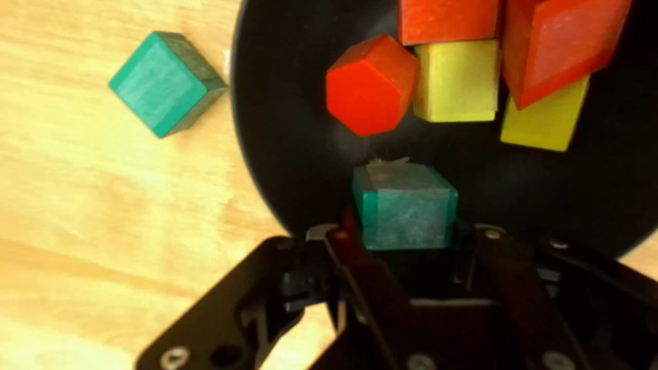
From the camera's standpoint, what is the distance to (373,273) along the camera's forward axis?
0.320ft

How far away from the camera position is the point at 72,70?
0.221m

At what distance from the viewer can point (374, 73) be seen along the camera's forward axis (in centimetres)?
15.2

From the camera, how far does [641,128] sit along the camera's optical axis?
0.149 m

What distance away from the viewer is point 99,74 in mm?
220

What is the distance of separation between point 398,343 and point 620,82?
0.498 feet

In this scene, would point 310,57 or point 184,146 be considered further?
point 184,146

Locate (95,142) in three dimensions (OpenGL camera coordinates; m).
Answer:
(-0.147, 0.028, -0.236)

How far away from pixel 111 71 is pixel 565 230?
0.250m

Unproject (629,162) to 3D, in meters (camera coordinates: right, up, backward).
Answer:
(0.120, 0.010, -0.151)

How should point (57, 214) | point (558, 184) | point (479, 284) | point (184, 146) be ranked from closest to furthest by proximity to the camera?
point (479, 284), point (558, 184), point (184, 146), point (57, 214)

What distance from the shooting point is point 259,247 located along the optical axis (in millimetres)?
117

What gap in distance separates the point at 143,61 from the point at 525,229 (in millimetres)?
198

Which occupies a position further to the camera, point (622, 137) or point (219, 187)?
point (219, 187)

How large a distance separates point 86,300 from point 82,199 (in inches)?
3.36

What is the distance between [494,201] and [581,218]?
0.123ft

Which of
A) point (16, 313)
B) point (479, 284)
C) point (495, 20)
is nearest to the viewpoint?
point (479, 284)

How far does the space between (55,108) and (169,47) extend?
0.349 ft

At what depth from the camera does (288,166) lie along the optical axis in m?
0.170

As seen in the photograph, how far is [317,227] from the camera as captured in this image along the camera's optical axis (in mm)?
138

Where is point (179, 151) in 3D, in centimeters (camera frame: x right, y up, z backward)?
(-9.2, 2.2, -23.0)

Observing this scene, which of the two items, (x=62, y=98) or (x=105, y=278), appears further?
(x=105, y=278)

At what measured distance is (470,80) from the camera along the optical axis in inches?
6.31
